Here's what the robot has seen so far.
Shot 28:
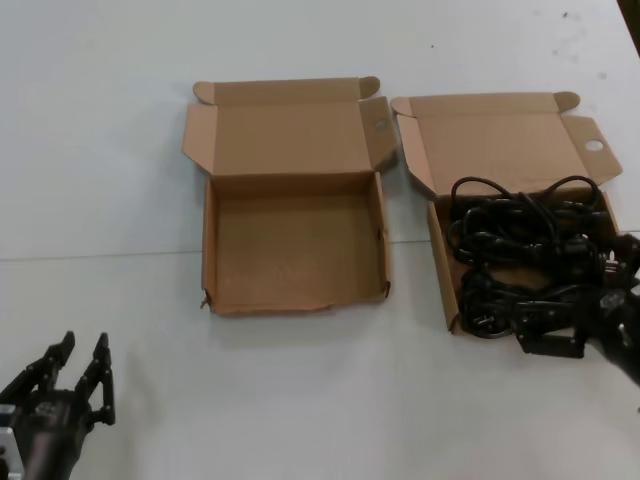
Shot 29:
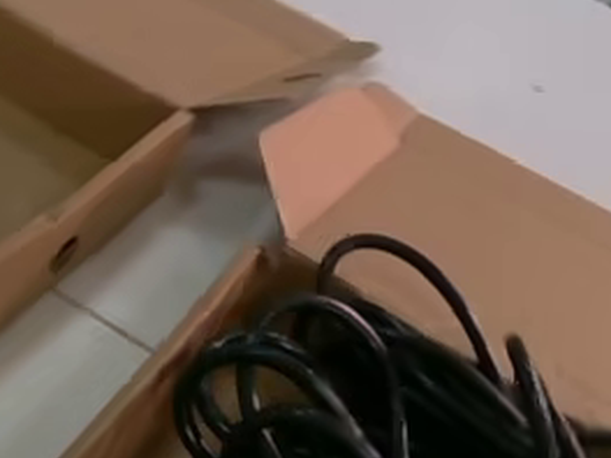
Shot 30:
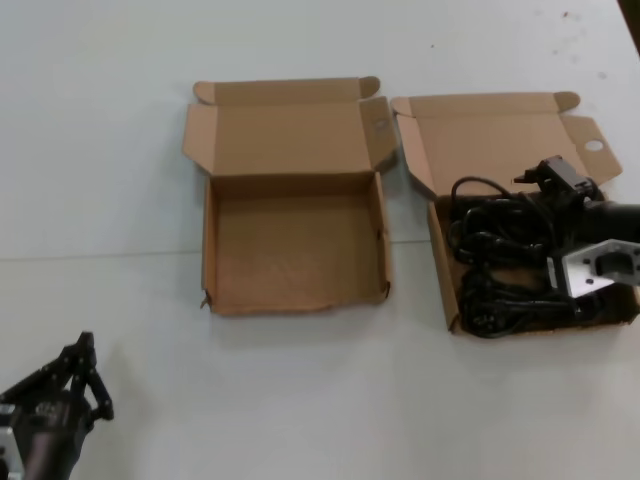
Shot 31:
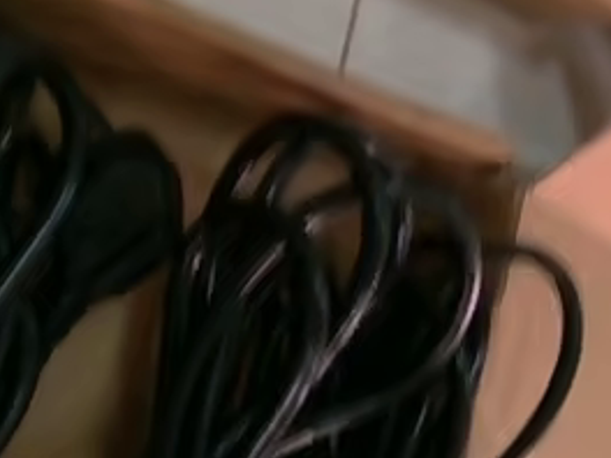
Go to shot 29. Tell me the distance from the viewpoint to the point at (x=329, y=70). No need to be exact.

about 21 inches

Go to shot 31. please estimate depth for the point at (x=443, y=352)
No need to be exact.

about 10 inches

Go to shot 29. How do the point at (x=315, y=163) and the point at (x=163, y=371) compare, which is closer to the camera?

the point at (x=163, y=371)

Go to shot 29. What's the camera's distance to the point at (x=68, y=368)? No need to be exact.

about 15 inches

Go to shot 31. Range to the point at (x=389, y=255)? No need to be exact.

about 9 inches

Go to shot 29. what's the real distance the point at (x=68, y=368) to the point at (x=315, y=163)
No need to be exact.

about 6 inches

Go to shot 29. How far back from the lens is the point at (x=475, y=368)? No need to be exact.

about 14 inches

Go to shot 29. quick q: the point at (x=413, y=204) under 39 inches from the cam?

yes

